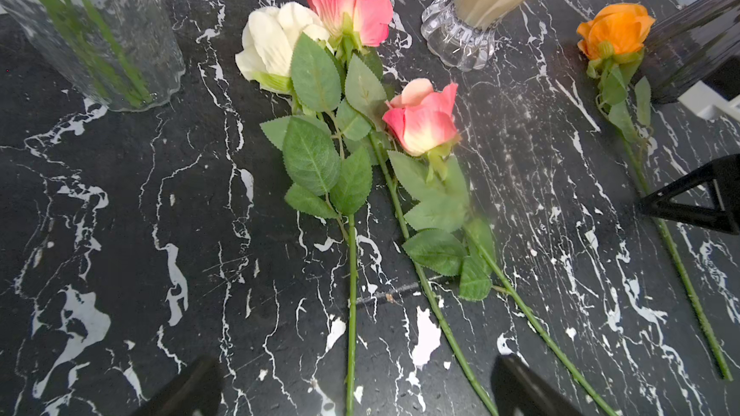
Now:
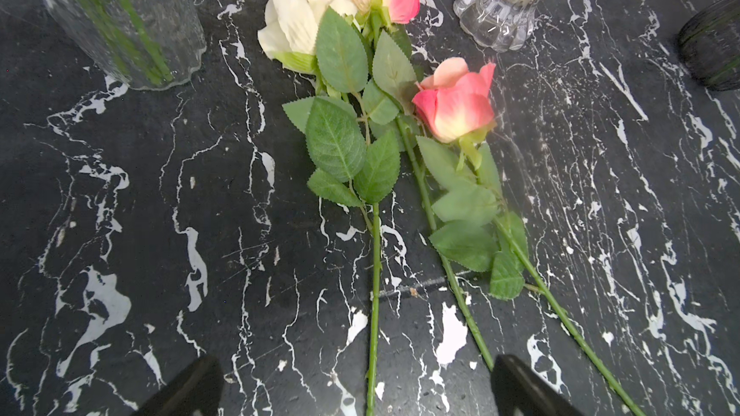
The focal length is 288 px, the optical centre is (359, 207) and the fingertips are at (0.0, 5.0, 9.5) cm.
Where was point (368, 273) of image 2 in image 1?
[345, 281]
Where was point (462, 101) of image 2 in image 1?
[428, 118]
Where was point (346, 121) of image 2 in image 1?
[321, 138]
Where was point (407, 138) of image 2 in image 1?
[380, 153]
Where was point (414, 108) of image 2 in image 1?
[385, 125]
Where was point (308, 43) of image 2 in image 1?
[283, 66]
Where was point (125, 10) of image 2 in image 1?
[105, 39]
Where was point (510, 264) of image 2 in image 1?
[478, 268]
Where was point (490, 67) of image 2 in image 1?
[453, 87]
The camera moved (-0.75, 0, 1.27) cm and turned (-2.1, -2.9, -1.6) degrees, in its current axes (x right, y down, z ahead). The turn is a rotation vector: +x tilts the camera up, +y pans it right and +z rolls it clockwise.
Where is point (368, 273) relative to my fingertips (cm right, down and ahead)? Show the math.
Same point in image 1: (345, 281)
Lens distortion: small
With the camera's turn undone = (345, 281) rotated by (2.1, 2.9, 1.6) degrees = (358, 270)
Parallax in x = 358 − 368 = -10 px
Pixels from centre = 358 − 359 = -1 px
Depth = (focal length × move right − pixels from centre × move ahead) ÷ parallax = (288 × (-0.75) − (-1) × 1.27) ÷ (-10) = (-216 − (-1.27)) ÷ (-10) = -214.73 ÷ (-10) = 21.5 cm
Right of the camera ≈ 0.6 cm
Down from the camera ≈ 4.6 cm
From the fingertips = (right, down, depth) − fingertips = (0.6, 4.6, 21.5) − (0.0, 5.0, 9.5) = (0.6, -0.4, 12.0) cm
If I closed now, would that point be between the fingertips? no
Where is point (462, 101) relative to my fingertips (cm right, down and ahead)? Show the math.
Same point in image 1: (428, 118)
Lens distortion: small
With the camera's turn undone = (428, 118) rotated by (2.1, 2.9, 1.6) degrees = (447, 107)
Parallax in x = 447 − 462 = -15 px
Pixels from centre = 447 − 359 = 88 px
Depth = (focal length × move right − pixels from centre × move ahead) ÷ parallax = (288 × (-0.75) − 88 × 1.27) ÷ (-15) = (-216 − 111.76) ÷ (-15) = -327.76 ÷ (-15) = 21.9 cm
Right of the camera ≈ 7.9 cm
Down from the camera ≈ -7.6 cm
From the fingertips = (right, down, depth) − fingertips = (7.9, -7.6, 21.9) − (0.0, 5.0, 9.5) = (7.9, -12.6, 12.4) cm
If I closed now, would that point be between the fingertips? no
